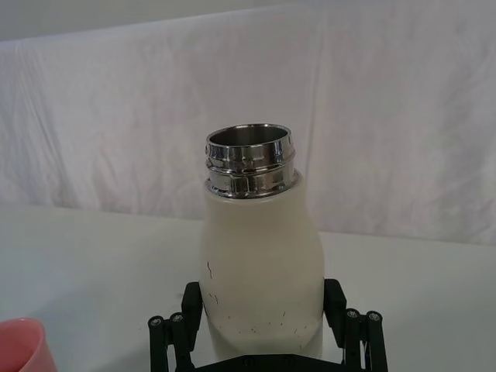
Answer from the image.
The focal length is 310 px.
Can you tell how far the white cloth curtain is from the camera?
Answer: Roughly 0.418 m.
